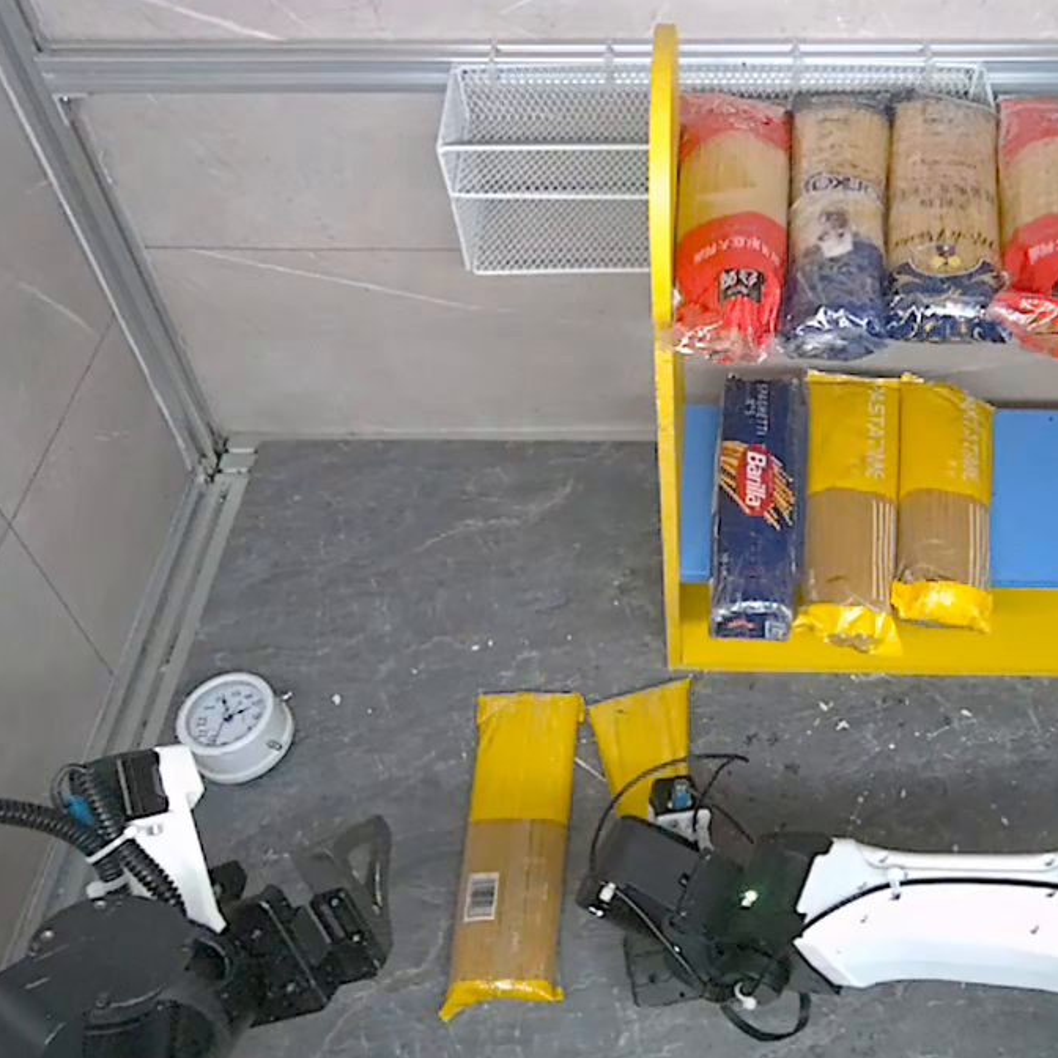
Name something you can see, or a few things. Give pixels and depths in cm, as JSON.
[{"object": "red clear spaghetti bag", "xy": [732, 162], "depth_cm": 79.4}, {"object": "dark blue spaghetti No5 bag", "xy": [761, 465], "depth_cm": 95.9}, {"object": "blue-end Chinese spaghetti bag", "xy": [947, 285], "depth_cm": 70.5}, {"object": "white wire basket", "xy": [561, 139], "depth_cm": 93.9}]
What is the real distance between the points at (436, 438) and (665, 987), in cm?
68.7
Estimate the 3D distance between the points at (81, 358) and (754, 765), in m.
0.722
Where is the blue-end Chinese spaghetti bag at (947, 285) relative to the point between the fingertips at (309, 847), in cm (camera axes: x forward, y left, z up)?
7.5, -36.6, 32.5
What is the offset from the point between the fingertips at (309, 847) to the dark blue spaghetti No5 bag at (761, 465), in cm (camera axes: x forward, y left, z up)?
32.9, -26.6, 23.1
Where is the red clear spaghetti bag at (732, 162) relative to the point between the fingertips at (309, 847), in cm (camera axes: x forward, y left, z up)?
16.4, -23.7, 43.0
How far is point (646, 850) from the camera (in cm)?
67.3
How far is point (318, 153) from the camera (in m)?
1.007
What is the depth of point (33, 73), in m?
0.916
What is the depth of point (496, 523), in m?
1.162
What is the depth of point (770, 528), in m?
0.917
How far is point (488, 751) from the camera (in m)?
0.972
